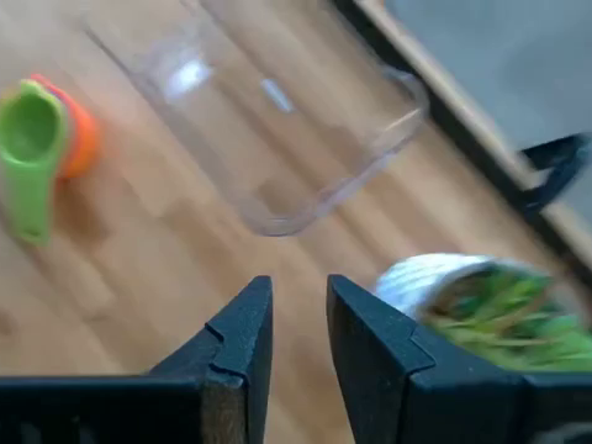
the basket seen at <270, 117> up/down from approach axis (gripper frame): Up by 13 millimeters
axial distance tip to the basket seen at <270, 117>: 330 millimeters
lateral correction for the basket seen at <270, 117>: Left by 6 millimeters
